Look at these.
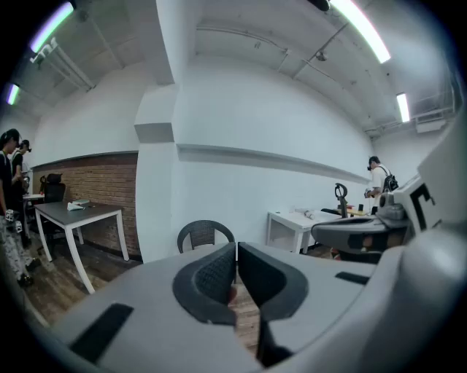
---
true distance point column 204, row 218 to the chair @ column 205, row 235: 19 centimetres
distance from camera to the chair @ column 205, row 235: 111 centimetres
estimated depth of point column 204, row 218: 122 centimetres
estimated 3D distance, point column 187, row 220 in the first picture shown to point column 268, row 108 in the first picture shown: 173 centimetres
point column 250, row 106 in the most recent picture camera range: 117 centimetres
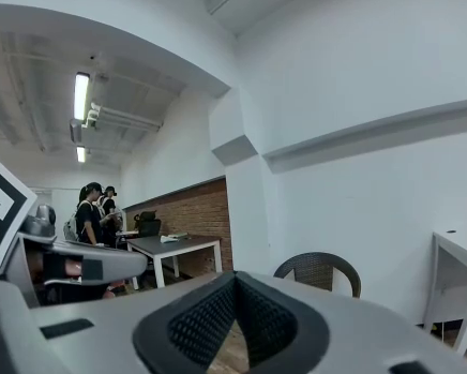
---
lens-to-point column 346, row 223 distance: 97 centimetres
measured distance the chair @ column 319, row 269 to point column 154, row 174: 306 centimetres
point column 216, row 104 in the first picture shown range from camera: 108 centimetres
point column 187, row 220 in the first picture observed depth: 117 centimetres
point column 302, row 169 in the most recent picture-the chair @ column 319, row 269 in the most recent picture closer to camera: the chair @ column 319, row 269 in the most recent picture
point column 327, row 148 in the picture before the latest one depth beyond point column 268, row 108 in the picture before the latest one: 24 centimetres
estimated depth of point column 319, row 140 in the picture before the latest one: 141 centimetres
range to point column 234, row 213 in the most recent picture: 144 centimetres
